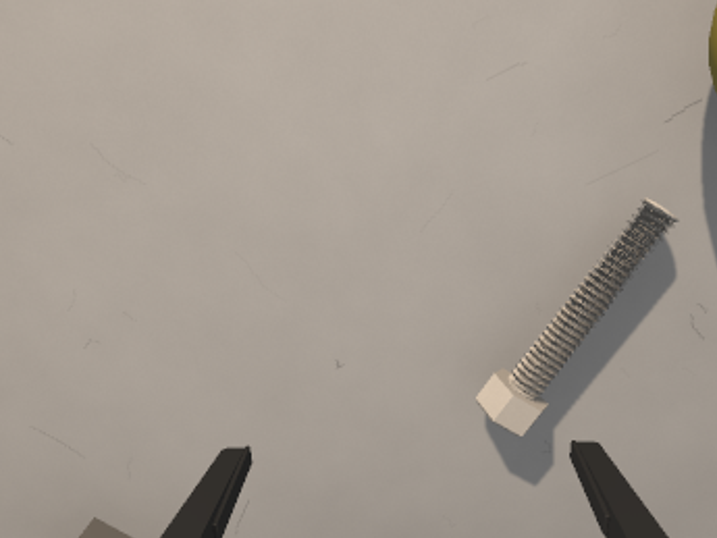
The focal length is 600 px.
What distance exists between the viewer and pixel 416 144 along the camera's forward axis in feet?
0.57

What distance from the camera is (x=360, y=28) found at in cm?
16.7

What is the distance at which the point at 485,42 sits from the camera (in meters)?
0.17

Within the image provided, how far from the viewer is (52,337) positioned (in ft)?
0.65

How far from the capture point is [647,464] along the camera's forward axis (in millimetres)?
199

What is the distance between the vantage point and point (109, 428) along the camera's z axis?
0.21 m

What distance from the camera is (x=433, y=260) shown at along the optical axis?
0.603 feet
